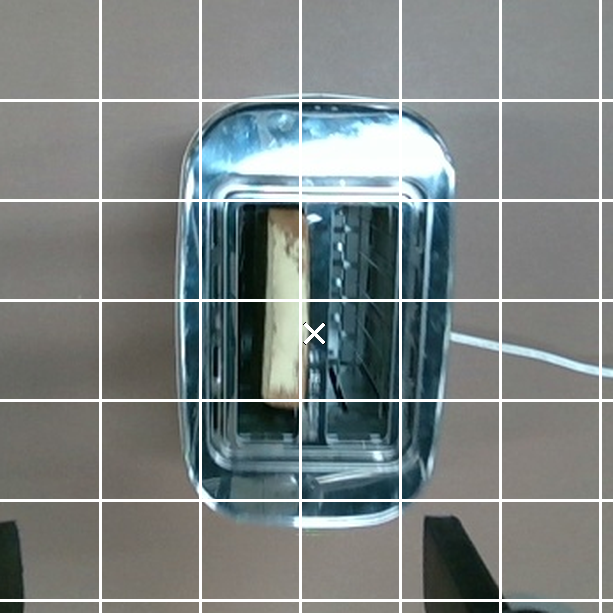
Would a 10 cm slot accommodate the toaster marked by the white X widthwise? no
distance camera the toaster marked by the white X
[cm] 39 cm
